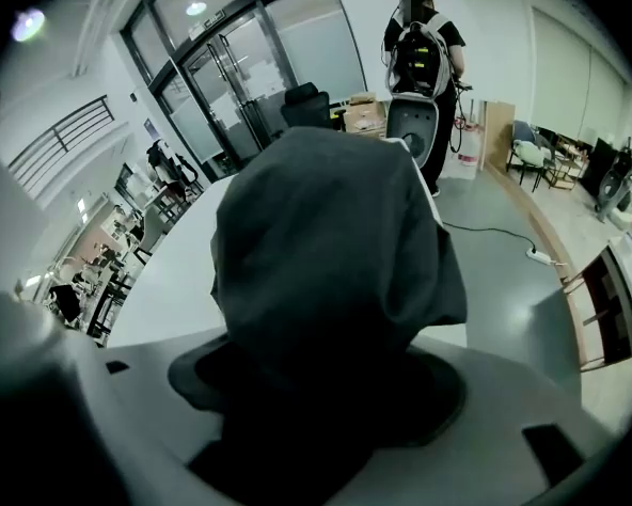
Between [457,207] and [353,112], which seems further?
[353,112]

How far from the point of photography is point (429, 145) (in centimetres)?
71.1

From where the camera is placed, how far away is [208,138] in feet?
7.917

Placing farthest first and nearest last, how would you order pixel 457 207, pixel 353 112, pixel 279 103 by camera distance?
pixel 279 103 → pixel 353 112 → pixel 457 207

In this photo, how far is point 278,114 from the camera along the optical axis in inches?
77.99

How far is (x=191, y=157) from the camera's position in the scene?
2.661 m

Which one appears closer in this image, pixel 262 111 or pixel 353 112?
pixel 353 112

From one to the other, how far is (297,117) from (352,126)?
0.589m

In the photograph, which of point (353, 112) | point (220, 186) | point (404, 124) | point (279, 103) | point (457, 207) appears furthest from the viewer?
point (279, 103)

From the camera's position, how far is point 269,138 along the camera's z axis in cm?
232.4

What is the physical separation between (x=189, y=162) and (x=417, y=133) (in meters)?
4.036

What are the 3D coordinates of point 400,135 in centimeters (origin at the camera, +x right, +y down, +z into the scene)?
(55.1, -75.8, 82.9)

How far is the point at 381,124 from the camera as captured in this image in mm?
1283

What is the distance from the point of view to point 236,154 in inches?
105.52

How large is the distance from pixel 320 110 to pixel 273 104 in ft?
3.856

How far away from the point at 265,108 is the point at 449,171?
2.632 meters

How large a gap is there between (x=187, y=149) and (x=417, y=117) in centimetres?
409.8

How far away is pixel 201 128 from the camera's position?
2231 millimetres

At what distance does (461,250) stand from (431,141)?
0.729 m

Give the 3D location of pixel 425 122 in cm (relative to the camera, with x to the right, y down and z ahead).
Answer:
(62.3, -73.5, 65.3)

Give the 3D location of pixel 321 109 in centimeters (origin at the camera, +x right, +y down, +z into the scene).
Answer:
(6.4, -144.7, 129.7)

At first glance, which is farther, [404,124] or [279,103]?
[279,103]

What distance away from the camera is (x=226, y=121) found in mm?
2125
